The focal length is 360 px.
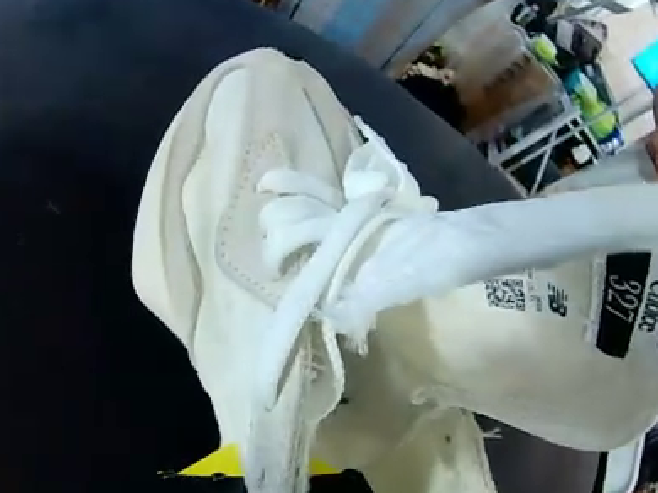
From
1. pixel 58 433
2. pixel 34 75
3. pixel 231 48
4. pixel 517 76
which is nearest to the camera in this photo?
pixel 58 433

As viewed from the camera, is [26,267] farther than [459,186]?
No

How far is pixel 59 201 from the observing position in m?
0.188

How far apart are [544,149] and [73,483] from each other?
2147 millimetres

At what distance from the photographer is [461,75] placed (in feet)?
6.272

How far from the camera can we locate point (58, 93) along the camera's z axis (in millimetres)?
211

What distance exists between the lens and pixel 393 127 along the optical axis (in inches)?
15.02

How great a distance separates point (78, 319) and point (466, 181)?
0.421 metres

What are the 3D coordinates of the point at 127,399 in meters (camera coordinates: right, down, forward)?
(-0.116, 0.087, 0.169)

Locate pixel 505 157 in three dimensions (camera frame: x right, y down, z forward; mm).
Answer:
(1023, -530, 1838)

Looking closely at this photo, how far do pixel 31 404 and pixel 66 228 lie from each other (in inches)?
4.54

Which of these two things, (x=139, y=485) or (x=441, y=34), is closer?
(x=139, y=485)

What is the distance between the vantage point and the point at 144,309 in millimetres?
194

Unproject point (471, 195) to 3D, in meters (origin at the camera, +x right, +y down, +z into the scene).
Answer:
(0.176, -0.067, 0.412)

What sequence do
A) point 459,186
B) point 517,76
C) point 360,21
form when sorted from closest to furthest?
point 459,186
point 360,21
point 517,76

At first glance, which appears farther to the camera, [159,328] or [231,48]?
[231,48]

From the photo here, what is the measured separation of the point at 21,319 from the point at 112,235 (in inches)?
3.22

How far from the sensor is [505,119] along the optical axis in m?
1.808

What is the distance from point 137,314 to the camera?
19.1cm

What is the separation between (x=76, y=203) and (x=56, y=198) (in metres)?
0.016

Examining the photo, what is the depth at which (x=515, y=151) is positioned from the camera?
1.790m

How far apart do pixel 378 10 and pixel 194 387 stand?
68.5 centimetres

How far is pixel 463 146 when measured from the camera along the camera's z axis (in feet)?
1.472
